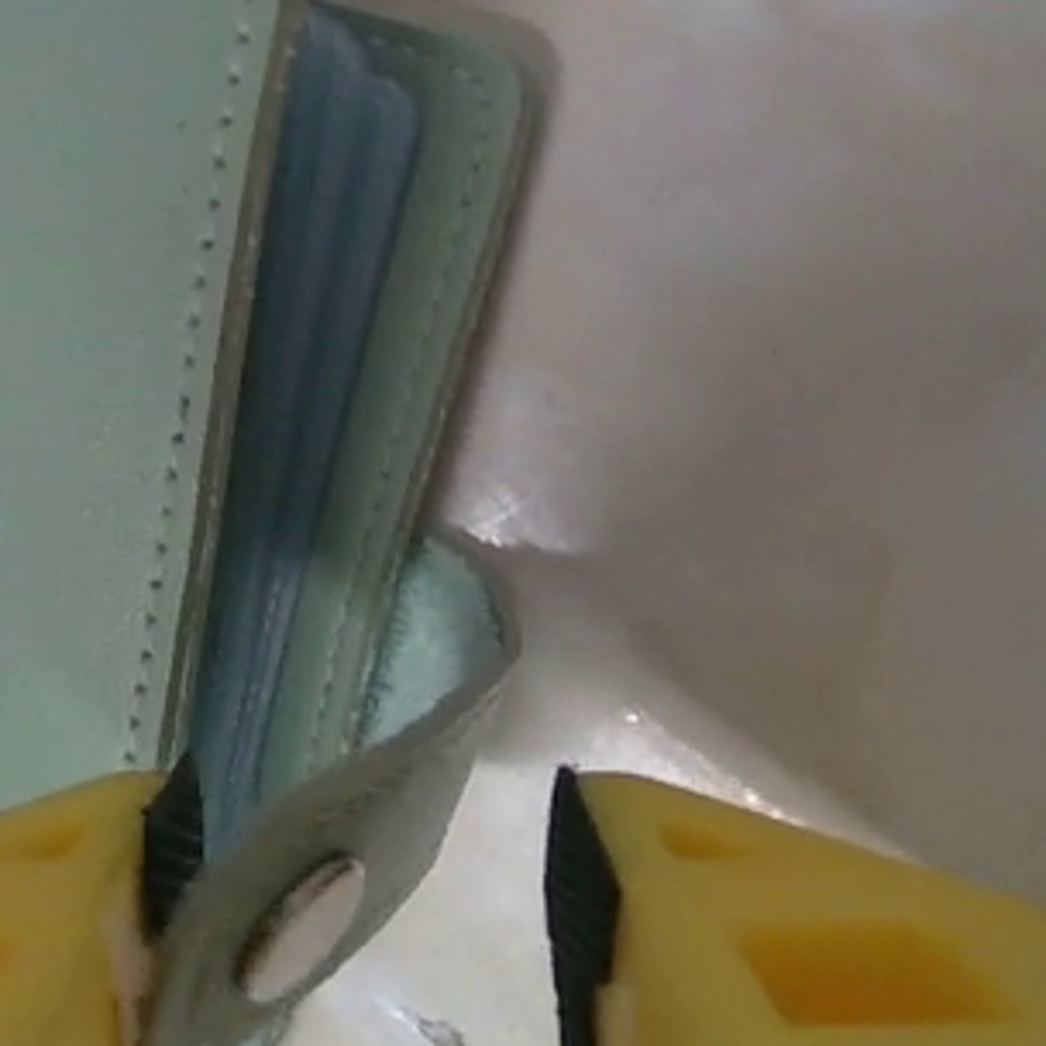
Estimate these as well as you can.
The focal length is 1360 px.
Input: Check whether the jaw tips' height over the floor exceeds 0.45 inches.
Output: Yes.
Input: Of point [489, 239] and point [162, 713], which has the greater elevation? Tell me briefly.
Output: It's point [162, 713].
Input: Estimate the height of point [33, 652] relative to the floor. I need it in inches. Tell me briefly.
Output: It's 0.9 inches up.
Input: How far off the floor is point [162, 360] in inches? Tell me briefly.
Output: It's 1.0 inches up.
